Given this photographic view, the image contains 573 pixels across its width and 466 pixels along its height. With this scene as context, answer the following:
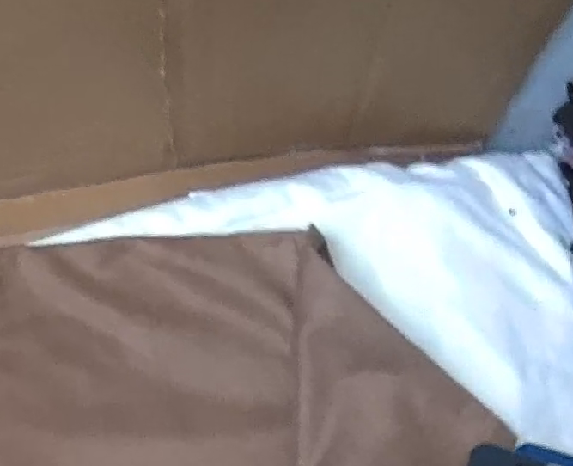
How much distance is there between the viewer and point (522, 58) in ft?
1.249

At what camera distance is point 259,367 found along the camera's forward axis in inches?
13.12

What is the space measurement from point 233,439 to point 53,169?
0.703 feet

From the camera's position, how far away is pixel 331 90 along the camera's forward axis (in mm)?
387

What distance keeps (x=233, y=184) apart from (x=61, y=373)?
16.6cm

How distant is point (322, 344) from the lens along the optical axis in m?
0.344

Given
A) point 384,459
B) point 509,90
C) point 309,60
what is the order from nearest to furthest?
point 384,459 → point 309,60 → point 509,90

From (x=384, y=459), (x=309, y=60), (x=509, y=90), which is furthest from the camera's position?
(x=509, y=90)

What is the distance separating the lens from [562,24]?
0.351 metres

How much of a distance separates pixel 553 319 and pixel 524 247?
0.172 ft

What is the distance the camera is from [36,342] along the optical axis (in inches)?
12.89

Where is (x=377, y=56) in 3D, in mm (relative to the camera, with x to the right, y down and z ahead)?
(54, -105, 363)

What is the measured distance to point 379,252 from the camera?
1.243ft

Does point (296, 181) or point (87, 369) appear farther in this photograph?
point (296, 181)

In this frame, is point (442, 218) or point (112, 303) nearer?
point (112, 303)

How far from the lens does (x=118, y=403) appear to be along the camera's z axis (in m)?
0.313

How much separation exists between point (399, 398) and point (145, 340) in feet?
0.465

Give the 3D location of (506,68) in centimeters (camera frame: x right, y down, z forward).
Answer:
(14.2, -11.1, 38.8)

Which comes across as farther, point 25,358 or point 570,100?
point 570,100

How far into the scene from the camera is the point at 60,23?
1.030 feet

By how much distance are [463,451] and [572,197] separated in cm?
20.6

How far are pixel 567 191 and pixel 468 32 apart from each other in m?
0.151

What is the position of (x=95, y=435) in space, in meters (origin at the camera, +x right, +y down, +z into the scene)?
(-0.097, 0.101, 0.301)
